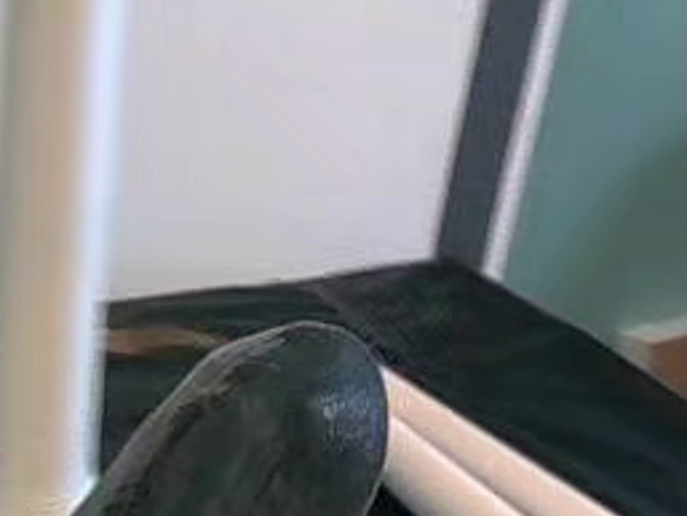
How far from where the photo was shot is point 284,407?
0.271 feet

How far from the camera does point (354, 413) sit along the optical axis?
9.2 centimetres

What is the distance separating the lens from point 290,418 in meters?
0.082

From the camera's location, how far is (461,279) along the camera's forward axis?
2.870 feet

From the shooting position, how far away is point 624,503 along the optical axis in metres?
0.585

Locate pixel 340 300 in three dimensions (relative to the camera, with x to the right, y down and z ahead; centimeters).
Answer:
(0.1, 3.1, 78.1)

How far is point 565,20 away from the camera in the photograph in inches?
33.46

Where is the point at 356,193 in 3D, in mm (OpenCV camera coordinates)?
(13, -45, 789)

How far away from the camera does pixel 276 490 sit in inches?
3.00

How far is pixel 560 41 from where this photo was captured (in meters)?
0.856

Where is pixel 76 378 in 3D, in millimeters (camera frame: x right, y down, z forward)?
(-74, 35, 327)

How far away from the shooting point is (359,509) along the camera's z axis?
9.5 cm
